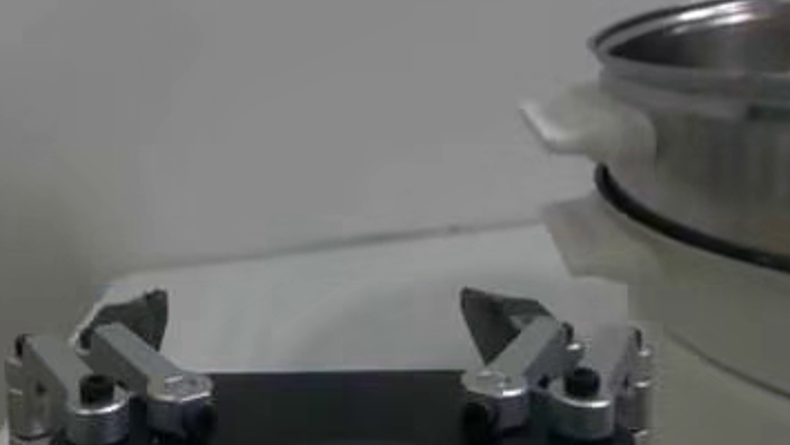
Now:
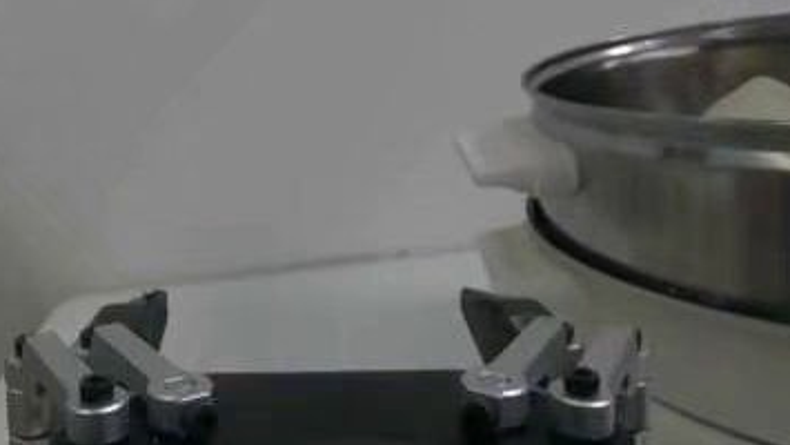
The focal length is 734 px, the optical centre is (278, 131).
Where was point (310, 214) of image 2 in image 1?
[360, 190]
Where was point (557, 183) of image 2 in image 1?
[633, 149]
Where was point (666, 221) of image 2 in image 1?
[752, 186]
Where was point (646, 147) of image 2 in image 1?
[729, 109]
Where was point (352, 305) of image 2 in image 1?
[405, 282]
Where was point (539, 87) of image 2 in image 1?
[608, 51]
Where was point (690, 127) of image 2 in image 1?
[777, 86]
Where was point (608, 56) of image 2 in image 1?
[680, 21]
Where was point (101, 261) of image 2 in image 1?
[151, 238]
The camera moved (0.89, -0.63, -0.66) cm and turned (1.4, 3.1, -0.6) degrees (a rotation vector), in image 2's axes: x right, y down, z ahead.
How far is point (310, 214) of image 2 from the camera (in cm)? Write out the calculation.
Same point in image 1: (360, 190)
Lens distortion: small
With the camera's turn undone = (360, 190) rotated by (-1.4, -3.1, 0.6) degrees = (319, 208)
Parallax in x = 319 - 310 = 9 px, too small to triangulate
Depth ~ 74.2 cm
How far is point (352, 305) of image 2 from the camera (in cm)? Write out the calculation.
Same point in image 1: (405, 282)
Lens distortion: small
With the camera's turn undone = (405, 282) rotated by (-1.4, -3.1, 0.6) degrees = (363, 301)
Parallax in x = 363 - 352 = 11 px
Pixels from centre = 363 - 278 = 85 px
Depth = (focal length * move right - pixels from centre * move ahead) / parallax = (734 * 0.89 - 85 * (-0.66)) / 11 = (653.26 - (-56.1)) / 11 = 709.36 / 11 = 64.5 cm
